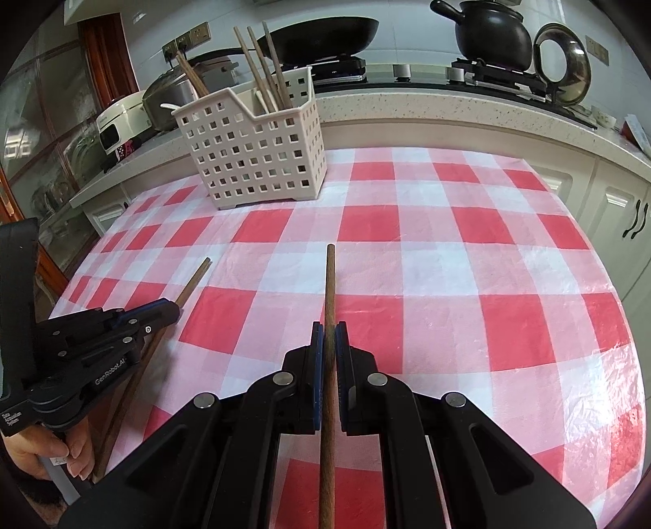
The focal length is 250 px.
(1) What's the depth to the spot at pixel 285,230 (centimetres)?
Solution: Close to 24.8 centimetres.
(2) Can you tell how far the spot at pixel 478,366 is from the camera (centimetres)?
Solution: 12.5 centimetres, roughly.
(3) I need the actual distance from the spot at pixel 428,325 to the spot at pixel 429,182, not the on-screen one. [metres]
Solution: About 0.193 metres.
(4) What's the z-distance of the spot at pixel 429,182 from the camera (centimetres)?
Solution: It's roughly 27.1 centimetres from the lens.
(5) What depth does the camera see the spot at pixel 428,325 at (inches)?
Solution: It's roughly 6.0 inches from the lens.
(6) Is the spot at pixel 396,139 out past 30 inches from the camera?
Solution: nope
